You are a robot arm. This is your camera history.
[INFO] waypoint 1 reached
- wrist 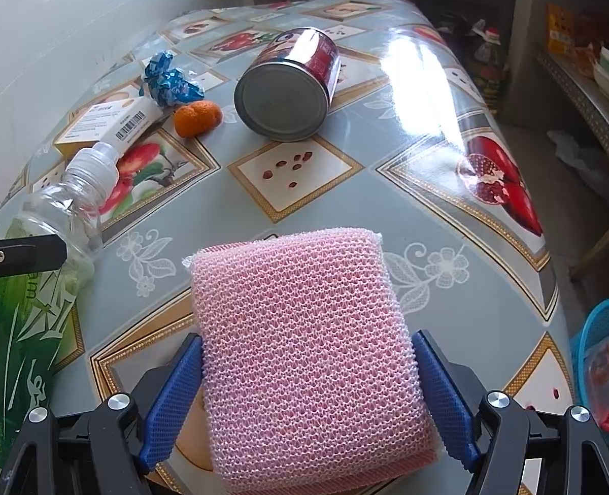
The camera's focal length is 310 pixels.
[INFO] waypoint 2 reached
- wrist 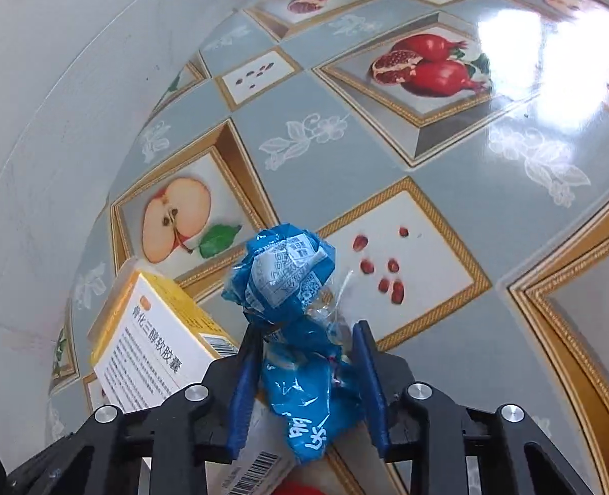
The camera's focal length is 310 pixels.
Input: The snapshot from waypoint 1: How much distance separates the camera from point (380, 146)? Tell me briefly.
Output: 7.9 inches from the camera.
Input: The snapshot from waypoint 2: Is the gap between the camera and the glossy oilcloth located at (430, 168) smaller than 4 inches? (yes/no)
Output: no
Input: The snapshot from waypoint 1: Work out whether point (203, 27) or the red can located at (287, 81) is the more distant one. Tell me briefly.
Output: point (203, 27)
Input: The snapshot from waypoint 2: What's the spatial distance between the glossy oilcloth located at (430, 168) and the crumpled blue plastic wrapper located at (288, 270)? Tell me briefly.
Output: Around 4.0 inches, point to point.
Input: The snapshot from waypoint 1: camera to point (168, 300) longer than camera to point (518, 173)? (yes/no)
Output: no
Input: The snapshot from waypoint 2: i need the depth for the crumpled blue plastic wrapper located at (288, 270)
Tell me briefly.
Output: About 3.3 inches.
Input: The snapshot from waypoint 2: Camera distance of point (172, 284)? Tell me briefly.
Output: That's 6.6 inches.
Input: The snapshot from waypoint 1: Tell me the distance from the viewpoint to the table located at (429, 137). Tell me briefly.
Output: About 7.8 inches.
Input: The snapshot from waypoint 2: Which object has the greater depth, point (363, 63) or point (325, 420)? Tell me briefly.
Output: Point (363, 63), it's more distant.
